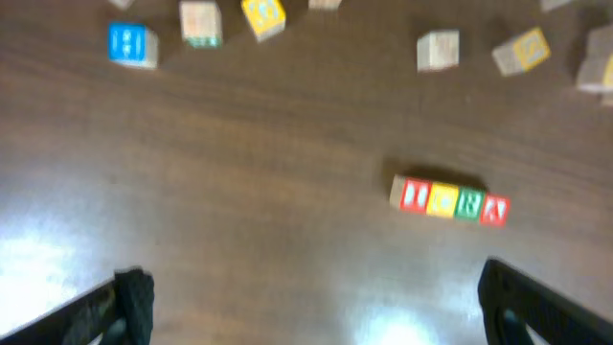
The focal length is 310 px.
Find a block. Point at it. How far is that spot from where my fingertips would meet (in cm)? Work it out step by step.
Where the fingertips would meet: pixel (303, 283), depth ≈ 9.5 cm
Block: pixel (132, 39), depth ≈ 27.2 cm
Forward = object depth - fingertip depth = 27.2 - 9.5 = 17.7 cm
Right of the fingertips ≈ -15.3 cm
Down from the fingertips ≈ -15.1 cm
Total distance = √(forward² + right² + down²) = √(17.7² + (-15.3)² + (-15.1)²) = 27.8 cm
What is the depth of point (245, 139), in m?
0.324
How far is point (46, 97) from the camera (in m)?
0.300
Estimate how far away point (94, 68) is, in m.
0.300
